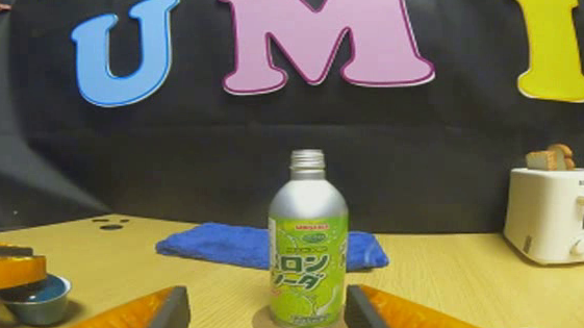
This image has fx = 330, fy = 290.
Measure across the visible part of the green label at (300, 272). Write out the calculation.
True size ≈ 6.4 cm
Edges: (271, 272), (345, 272)
Size in the image = 345 - 271 = 74 px
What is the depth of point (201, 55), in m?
0.601
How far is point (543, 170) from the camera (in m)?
0.397
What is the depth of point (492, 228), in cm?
50.7
